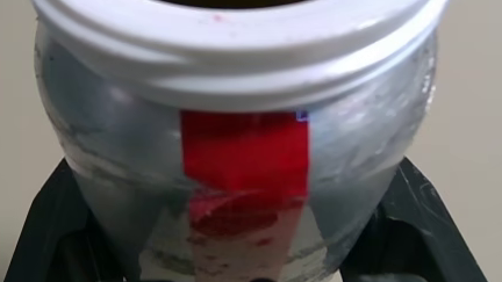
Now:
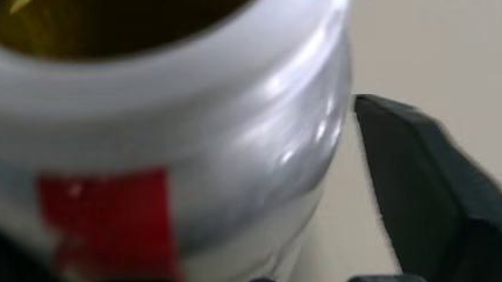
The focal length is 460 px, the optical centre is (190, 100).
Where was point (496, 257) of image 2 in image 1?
on the gripper
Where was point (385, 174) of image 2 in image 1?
on the gripper
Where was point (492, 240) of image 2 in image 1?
on the gripper
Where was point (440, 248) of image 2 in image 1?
on the gripper
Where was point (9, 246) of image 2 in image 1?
on the gripper
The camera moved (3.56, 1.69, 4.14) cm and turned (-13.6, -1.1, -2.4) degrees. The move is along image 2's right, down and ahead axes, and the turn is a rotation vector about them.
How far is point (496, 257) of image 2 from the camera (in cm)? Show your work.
In image 1: it moves with the camera, so can't triangulate
Depth by eye ≈ 7.2 cm
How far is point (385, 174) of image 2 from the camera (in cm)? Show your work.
In image 1: it moves with the camera, so can't triangulate
Depth by eye ≈ 10.3 cm
